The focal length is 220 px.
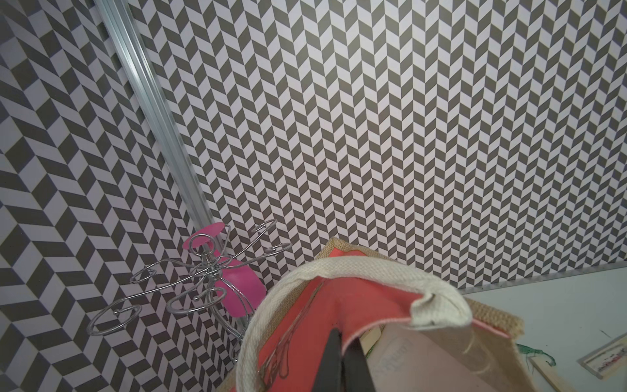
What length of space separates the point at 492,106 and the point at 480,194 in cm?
18.3

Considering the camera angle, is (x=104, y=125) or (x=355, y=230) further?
(x=355, y=230)

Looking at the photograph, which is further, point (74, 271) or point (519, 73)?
point (519, 73)

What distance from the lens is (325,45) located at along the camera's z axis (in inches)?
15.78

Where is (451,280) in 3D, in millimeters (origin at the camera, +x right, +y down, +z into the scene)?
(335, 183, 612)

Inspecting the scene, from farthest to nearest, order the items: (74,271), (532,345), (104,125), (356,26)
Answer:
(532,345), (356,26), (104,125), (74,271)

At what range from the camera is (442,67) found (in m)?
0.425

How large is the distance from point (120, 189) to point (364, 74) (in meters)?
0.456

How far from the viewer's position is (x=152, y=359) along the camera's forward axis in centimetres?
35.0

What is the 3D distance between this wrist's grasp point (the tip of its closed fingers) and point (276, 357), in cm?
3.5

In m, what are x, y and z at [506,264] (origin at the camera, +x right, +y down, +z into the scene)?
(0.477, 0.137, 0.597)

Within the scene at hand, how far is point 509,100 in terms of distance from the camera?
451mm

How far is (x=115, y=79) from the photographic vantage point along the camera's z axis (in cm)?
35.4

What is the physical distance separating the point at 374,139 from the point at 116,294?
50.4cm

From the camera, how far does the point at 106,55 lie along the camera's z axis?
34.6 cm

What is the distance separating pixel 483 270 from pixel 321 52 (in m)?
0.642

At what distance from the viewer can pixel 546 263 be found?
603mm

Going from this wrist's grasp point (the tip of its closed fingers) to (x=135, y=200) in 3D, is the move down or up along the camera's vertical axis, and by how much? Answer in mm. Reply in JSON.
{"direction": "up", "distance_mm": 65}

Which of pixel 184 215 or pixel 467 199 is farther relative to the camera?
pixel 467 199

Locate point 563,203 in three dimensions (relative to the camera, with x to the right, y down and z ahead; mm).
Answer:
(569, -19, 536)

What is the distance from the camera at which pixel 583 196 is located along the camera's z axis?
532 millimetres

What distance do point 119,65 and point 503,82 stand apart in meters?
0.701

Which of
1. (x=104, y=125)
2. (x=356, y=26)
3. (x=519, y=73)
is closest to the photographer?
(x=104, y=125)

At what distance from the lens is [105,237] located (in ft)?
1.012

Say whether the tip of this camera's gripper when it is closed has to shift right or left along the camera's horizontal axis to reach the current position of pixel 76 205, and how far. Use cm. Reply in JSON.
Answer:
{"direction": "left", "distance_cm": 32.7}

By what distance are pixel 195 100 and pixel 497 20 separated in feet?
1.881

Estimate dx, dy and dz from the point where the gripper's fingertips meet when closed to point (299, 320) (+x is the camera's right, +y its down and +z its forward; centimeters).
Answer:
(-1.5, -0.1, 1.0)
